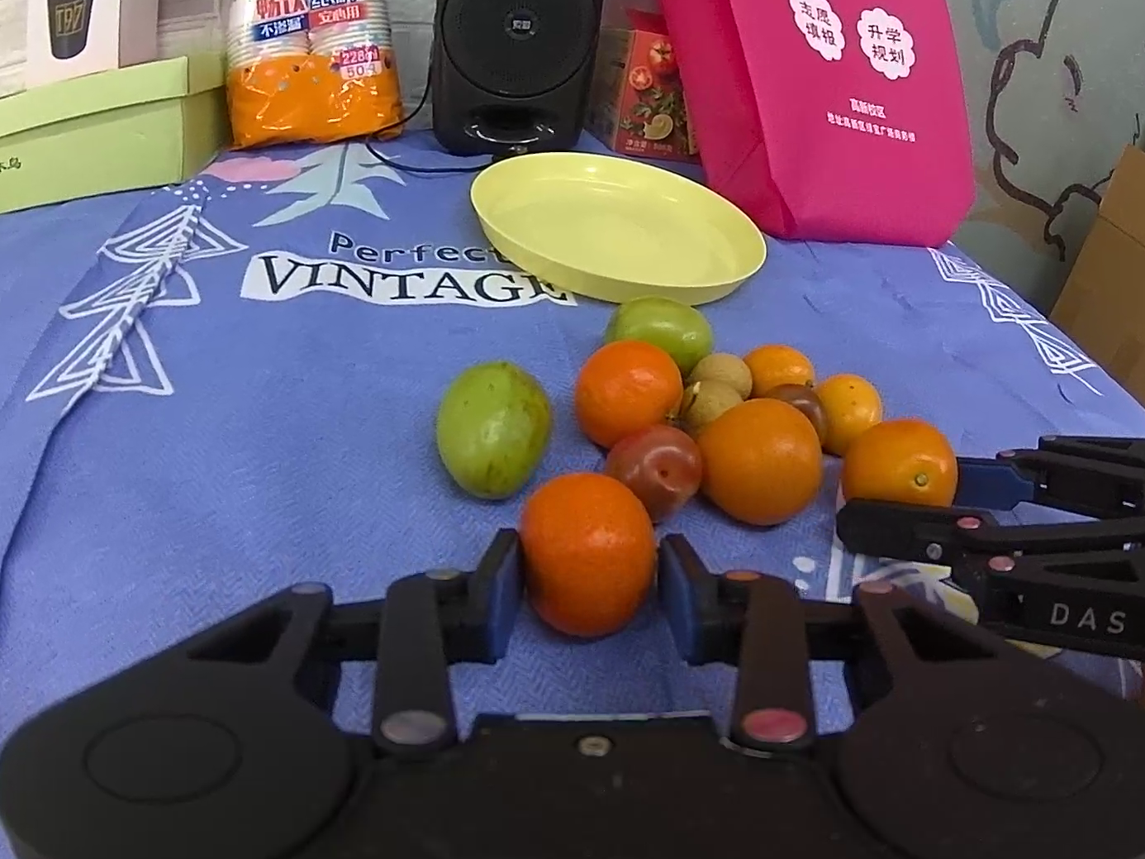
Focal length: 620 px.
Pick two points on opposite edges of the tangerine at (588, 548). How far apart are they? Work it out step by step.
Actual span: about 4.0 cm
Edge pixels: (579, 473), (600, 637)
Span in the image = sqrt((600 - 579)^2 + (637 - 473)^2) = 165 px
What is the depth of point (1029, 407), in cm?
29.7
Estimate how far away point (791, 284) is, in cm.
37.1
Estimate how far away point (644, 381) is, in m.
0.210
